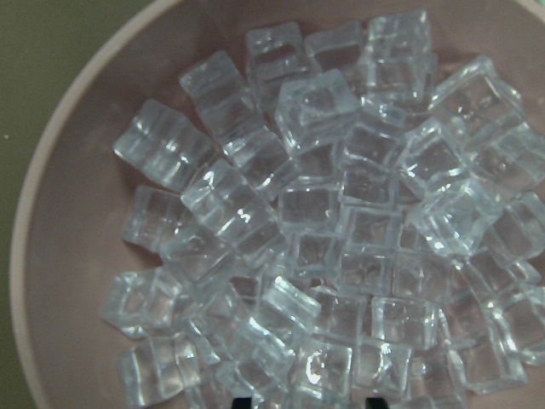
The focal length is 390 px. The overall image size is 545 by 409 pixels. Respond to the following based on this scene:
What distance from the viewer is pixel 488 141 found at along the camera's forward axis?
0.15 metres

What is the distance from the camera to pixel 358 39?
0.14 metres

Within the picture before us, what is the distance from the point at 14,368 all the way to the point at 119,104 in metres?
0.17

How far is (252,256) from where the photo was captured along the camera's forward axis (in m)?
0.16

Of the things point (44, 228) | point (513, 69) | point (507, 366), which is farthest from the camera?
point (507, 366)

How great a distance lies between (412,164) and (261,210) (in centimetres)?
6.3

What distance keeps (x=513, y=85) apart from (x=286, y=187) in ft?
0.30

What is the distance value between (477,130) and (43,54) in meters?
0.20

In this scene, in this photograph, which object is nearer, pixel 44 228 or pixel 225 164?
pixel 44 228

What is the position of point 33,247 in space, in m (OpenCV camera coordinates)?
(-0.068, 0.013, 0.111)

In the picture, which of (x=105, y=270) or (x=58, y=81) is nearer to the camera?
(x=105, y=270)

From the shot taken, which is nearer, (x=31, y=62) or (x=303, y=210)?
(x=303, y=210)

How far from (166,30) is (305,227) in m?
0.09

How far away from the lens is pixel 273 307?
0.16 meters

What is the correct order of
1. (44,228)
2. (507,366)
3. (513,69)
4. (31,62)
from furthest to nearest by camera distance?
1. (31,62)
2. (507,366)
3. (513,69)
4. (44,228)

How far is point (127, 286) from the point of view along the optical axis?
15.2 centimetres

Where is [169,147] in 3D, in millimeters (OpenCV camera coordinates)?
(-38, -21, 146)

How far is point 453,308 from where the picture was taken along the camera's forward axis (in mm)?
170

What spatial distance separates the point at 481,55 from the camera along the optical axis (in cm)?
13.9

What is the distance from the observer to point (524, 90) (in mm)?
141

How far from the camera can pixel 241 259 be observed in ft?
0.54

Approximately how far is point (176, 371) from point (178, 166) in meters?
0.08

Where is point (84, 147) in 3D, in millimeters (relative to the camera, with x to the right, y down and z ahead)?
(-57, -17, 119)
